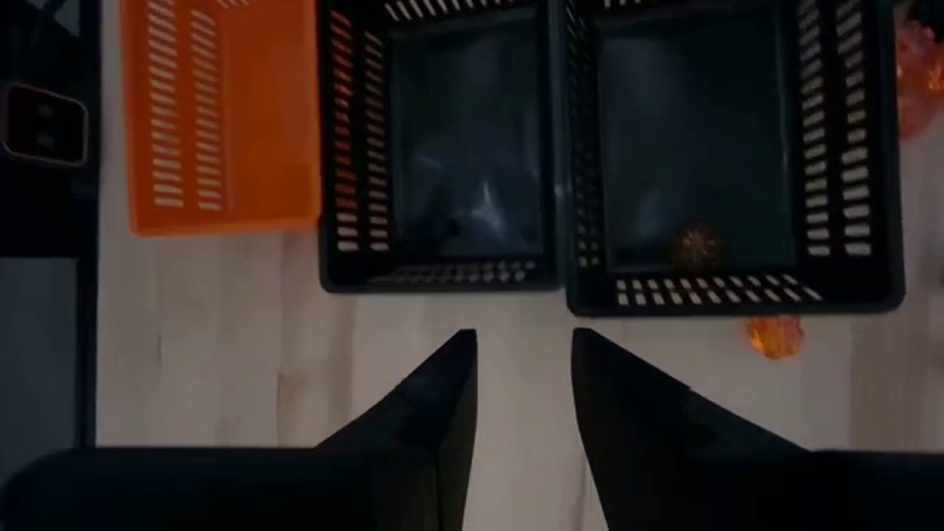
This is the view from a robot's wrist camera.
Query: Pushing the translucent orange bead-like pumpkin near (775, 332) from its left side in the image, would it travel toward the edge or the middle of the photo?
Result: the edge
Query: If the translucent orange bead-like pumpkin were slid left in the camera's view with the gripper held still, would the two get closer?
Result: yes
